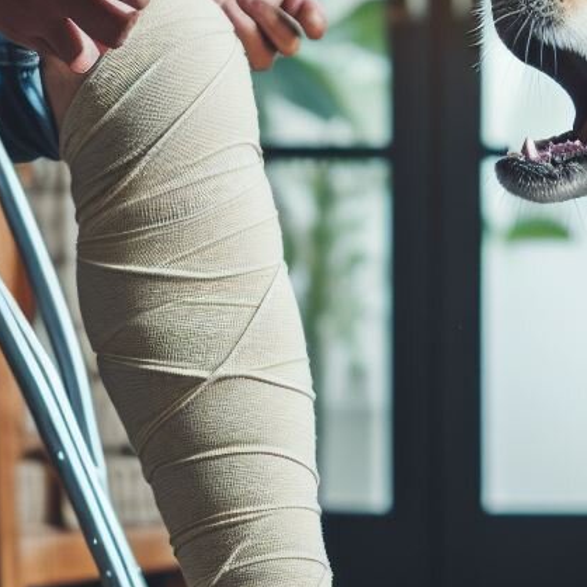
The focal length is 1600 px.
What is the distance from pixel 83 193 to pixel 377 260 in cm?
203

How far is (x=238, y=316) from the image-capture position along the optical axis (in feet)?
3.63

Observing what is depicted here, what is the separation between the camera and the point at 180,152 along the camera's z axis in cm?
112

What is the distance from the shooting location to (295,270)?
3.16 m

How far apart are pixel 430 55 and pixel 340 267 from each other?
45 centimetres

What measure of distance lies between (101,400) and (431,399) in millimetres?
886

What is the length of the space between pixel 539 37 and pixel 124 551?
0.56 meters

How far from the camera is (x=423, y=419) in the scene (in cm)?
312

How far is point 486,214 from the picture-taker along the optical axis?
311 cm

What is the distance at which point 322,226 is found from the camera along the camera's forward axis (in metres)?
3.15

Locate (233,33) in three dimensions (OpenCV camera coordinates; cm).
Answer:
(-4, -20, 122)

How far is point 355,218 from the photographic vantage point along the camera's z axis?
3.15 meters

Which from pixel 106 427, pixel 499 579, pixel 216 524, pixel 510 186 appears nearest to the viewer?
pixel 216 524

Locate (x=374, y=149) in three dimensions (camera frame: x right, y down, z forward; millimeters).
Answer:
(158, -280, 3142)

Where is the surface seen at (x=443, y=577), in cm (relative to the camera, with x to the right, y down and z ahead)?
(29, 55, 309)

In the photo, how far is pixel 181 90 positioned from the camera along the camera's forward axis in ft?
3.74

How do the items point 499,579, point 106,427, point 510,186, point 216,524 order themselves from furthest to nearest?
point 499,579 → point 106,427 → point 510,186 → point 216,524

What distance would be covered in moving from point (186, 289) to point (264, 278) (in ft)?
0.20

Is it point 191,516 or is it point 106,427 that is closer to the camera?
point 191,516

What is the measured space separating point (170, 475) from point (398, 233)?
206cm

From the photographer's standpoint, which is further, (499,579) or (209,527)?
(499,579)

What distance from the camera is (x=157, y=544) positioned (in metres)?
2.35

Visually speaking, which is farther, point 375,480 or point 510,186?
point 375,480
